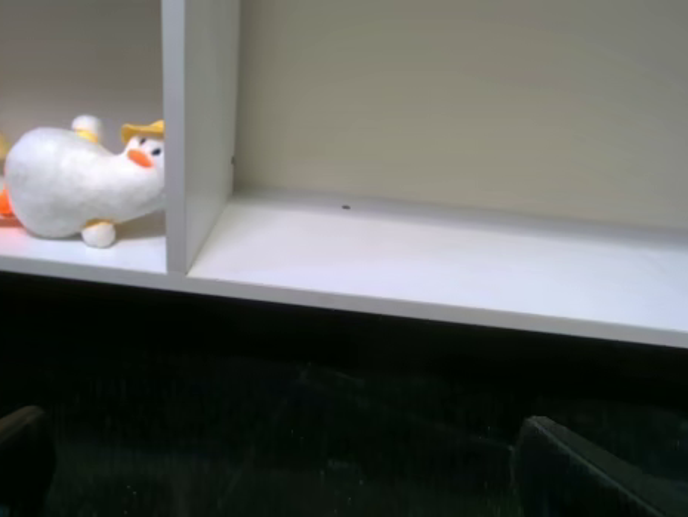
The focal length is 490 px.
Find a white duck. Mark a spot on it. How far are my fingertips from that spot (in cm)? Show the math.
Where the fingertips would meet: pixel (289, 415), depth: about 9.8 cm
White duck: pixel (82, 187), depth: about 30.8 cm
Ahead = object depth - fingertip depth = 30.8 - 9.8 = 21.0 cm
Right of the fingertips: about -13.2 cm
Down from the fingertips: about -8.3 cm
Straight-line distance = sqrt(ahead^2 + right^2 + down^2) = sqrt(21.0^2 + (-13.2)^2 + (-8.3)^2) = 26.2 cm
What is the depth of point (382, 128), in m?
0.457
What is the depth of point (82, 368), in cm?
34.4
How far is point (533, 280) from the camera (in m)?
0.354
